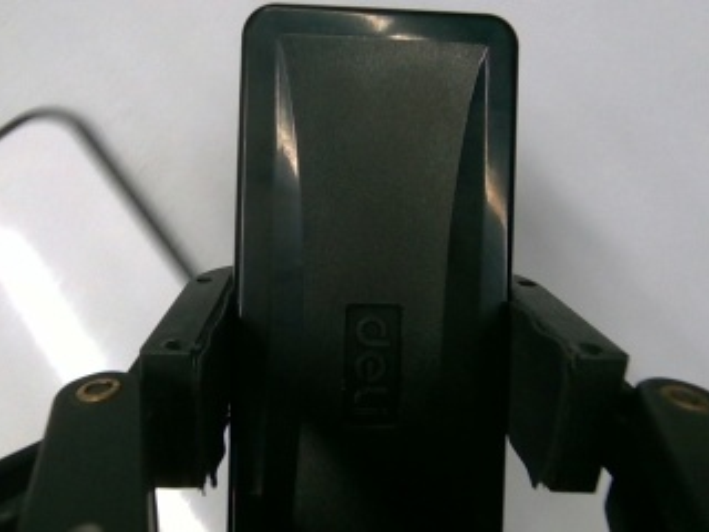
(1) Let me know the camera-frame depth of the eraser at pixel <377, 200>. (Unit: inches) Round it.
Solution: Maybe 3 inches.
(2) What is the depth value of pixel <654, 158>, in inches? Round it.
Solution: The camera is 7 inches from pixel <654, 158>.
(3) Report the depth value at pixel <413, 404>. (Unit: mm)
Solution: About 75 millimetres.
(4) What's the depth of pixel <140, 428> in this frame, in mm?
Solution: Estimated at 51 millimetres.
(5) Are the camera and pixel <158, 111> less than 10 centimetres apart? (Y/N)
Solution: N.
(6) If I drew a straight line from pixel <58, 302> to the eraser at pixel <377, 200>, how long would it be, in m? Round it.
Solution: It's about 0.13 metres.
